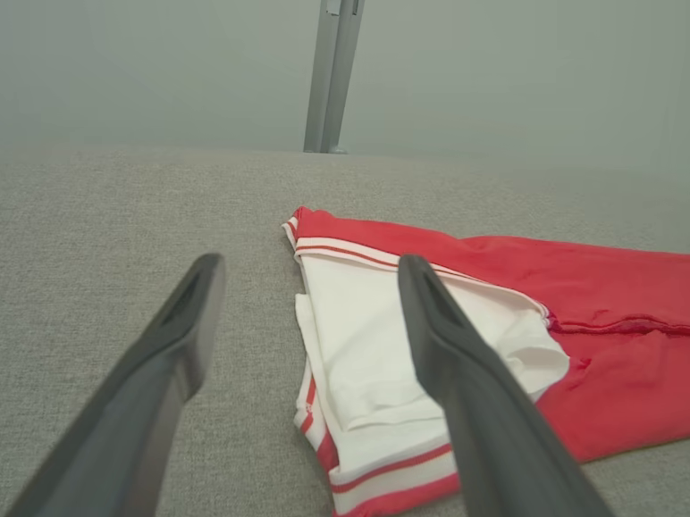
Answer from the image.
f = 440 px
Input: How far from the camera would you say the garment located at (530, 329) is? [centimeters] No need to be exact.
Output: It's 25 centimeters away.
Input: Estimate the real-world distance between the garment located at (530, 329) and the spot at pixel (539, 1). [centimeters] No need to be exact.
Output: My estimate is 71 centimeters.
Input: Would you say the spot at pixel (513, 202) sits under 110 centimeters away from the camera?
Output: Yes.
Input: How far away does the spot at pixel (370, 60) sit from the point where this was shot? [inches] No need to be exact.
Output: Depth: 29 inches.
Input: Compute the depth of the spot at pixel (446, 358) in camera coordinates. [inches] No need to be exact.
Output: Approximately 3 inches.
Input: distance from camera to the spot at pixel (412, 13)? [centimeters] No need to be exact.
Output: It's about 70 centimeters away.
